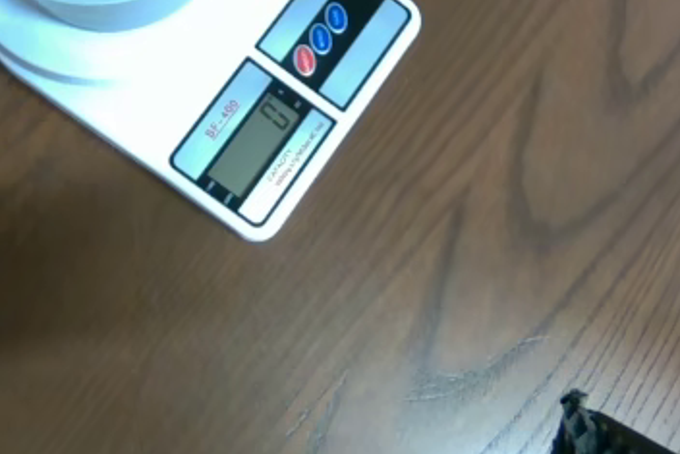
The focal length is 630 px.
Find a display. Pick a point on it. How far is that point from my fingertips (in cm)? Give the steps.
Where the fingertips would meet: at (253, 445), depth ≈ 9.5 cm
Display: at (257, 141), depth ≈ 30.6 cm
Forward = object depth - fingertip depth = 30.6 - 9.5 = 21.1 cm
Right of the fingertips ≈ 0.0 cm
Down from the fingertips ≈ -7.3 cm
Total distance = √(forward² + right² + down²) = √(21.1² + 0.0² + (-7.3)²) = 22.3 cm
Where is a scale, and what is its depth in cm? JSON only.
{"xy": [226, 89], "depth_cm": 30.7}
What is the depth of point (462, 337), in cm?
30.7
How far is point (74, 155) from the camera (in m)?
0.320
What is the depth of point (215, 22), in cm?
31.1
